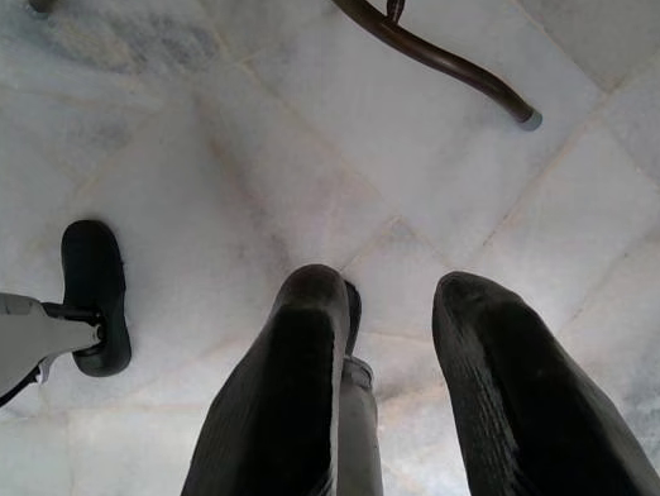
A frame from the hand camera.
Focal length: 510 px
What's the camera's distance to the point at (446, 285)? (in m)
0.097

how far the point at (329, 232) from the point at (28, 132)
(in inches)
16.1

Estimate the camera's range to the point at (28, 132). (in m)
0.668

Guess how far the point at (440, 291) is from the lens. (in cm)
9.6

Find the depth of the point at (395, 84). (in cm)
64.9

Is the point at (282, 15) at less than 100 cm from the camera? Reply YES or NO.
YES.

